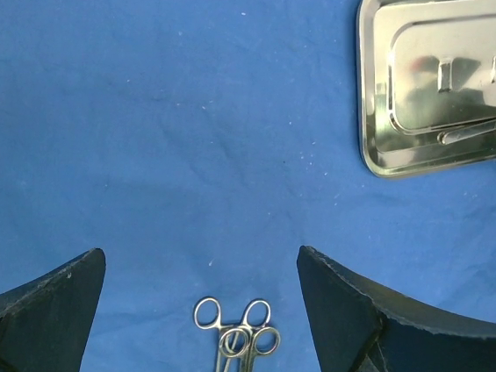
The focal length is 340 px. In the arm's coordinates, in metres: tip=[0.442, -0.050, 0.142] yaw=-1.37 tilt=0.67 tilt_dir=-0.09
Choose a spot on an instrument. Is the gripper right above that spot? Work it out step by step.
Instrument: pixel (239, 339)
Going straight down, the gripper lands at: (172, 195)
Error right in the picture ≈ 0.056 m
Error up in the picture ≈ -0.134 m
Picture right, in the arm's axes = (cos(yaw), sin(yaw)) = (cos(-1.37), sin(-1.37)) = (0.199, -0.980)
Picture up, in the arm's axes = (-sin(yaw), cos(yaw)) = (0.980, 0.199)
Move = error right × picture right + error up × picture up = 0.056 × (0.199, -0.980) + (-0.134) × (0.980, 0.199) = (-0.120, -0.082) m
New position = tip + move = (0.442, -0.050) + (-0.120, -0.082) = (0.322, -0.132) m
Length of the move = √((-0.120)² + (-0.082)²) = 0.145 m
Lined up (within 0.02 m)? 0.145 ≥ 0.02, so no
